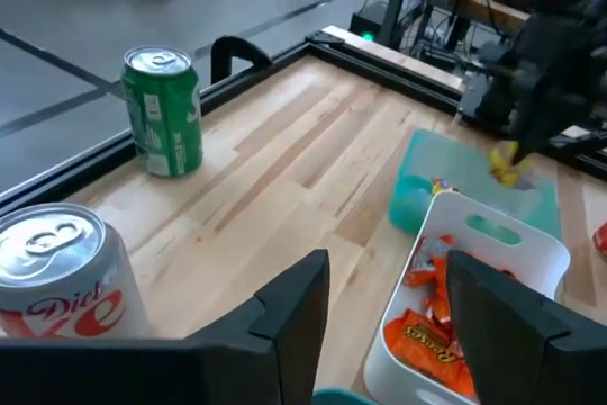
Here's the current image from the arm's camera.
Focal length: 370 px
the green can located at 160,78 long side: 127 millimeters
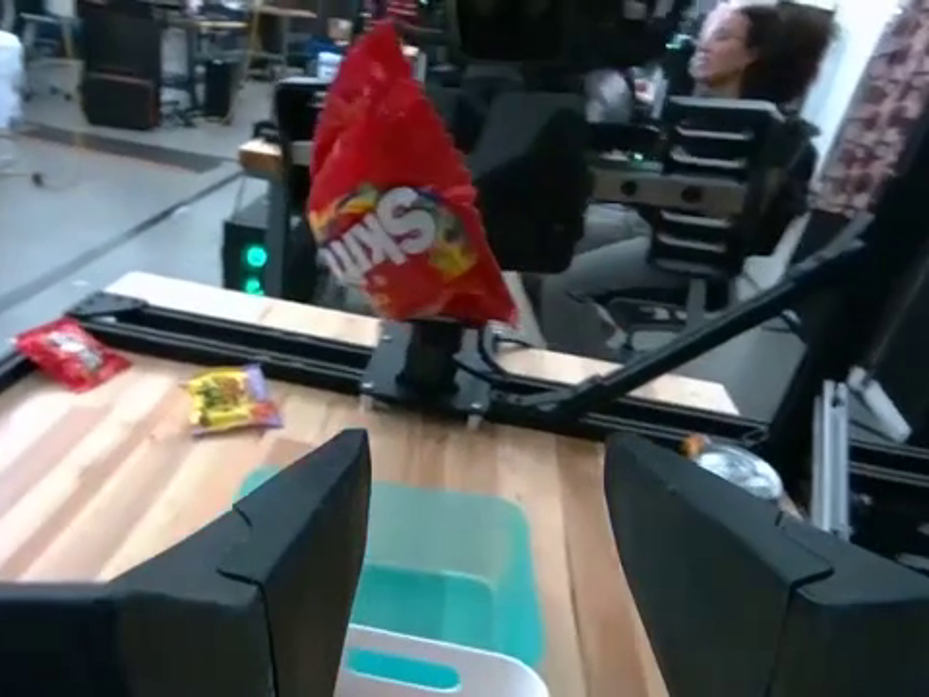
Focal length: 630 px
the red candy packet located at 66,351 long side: 85 millimeters
